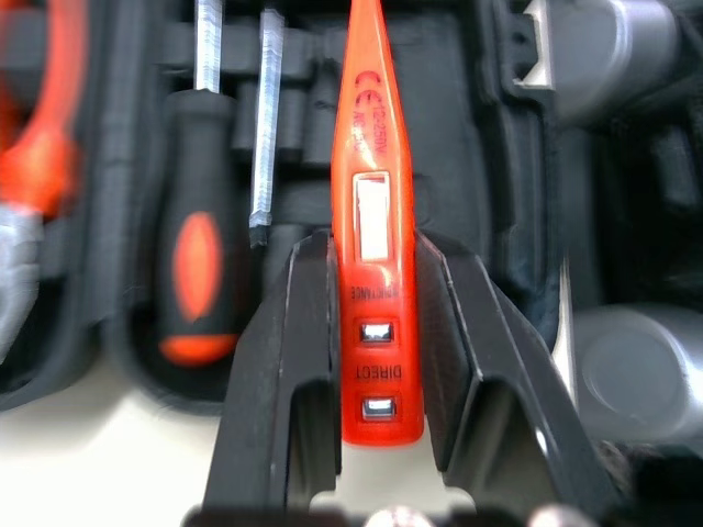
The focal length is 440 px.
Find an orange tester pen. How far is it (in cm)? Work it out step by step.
Position in the image: (374, 253)
Endpoints: (333, 224), (414, 221)
Size in the image = sqrt((414 - 333)**2 + (224 - 221)**2) = 81 px
True size ~ 1.7 cm
Distance = focal length * true size / size in the image = 440 * 1.7 / 81 = 9.2 cm
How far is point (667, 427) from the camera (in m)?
0.276
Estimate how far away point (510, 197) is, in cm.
15.8
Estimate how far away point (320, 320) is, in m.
0.065
